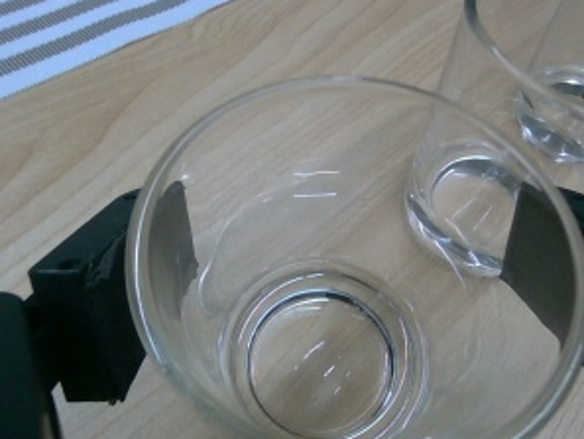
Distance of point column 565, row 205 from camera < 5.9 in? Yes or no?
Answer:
Yes.
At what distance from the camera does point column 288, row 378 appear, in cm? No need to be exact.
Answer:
~13 cm.
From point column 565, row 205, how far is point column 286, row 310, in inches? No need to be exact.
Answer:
~4 in.
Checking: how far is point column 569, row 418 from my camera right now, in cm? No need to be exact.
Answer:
~13 cm.
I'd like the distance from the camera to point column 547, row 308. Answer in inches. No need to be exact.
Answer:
~3 in.
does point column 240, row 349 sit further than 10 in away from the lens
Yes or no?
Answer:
No.
